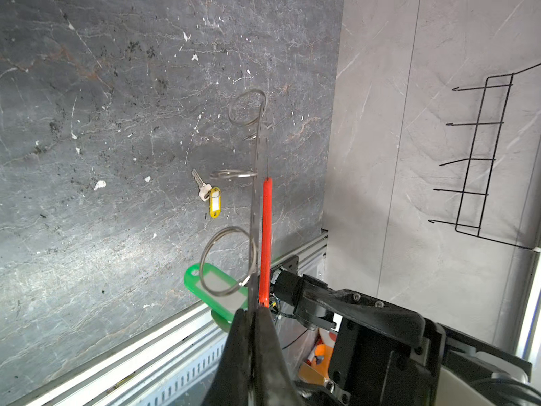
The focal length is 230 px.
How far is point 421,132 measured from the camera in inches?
24.92

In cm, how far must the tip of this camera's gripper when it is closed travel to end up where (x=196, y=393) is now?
43.0

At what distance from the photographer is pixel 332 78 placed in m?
0.655

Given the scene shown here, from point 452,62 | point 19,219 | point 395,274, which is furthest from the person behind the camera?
point 395,274

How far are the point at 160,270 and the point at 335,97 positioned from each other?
0.705m

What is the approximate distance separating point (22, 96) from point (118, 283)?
7.88 inches

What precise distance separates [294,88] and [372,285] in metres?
0.603

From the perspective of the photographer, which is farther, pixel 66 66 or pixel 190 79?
pixel 190 79

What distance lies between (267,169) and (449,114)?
490mm

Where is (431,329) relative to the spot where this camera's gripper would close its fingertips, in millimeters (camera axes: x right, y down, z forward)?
(126, 40, 85)

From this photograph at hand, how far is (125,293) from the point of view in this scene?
277mm

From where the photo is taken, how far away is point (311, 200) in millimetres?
672

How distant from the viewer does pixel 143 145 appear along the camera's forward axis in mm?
263

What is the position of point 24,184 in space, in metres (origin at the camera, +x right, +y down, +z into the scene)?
(-0.221, -0.015, 0.185)

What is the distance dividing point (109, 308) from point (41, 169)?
0.535ft

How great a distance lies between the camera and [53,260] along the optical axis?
21.2 cm

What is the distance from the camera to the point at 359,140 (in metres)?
0.725

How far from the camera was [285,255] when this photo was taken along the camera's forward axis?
0.597 meters

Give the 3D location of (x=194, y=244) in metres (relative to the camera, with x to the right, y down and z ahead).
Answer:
(-0.121, 0.060, 0.352)

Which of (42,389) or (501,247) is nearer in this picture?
(42,389)

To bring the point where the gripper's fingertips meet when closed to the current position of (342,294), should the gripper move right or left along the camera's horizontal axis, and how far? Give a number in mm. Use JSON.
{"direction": "right", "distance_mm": 69}

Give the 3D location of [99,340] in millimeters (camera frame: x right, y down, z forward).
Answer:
(-203, 153, 261)

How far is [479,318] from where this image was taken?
2.008ft

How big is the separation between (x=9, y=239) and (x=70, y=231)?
4.3 cm

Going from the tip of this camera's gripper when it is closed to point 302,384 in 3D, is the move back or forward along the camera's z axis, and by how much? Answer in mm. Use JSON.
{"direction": "forward", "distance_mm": 59}

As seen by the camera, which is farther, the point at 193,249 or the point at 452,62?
the point at 452,62

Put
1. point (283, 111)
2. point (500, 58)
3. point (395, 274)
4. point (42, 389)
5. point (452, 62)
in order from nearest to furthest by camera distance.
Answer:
point (42, 389) → point (283, 111) → point (500, 58) → point (452, 62) → point (395, 274)
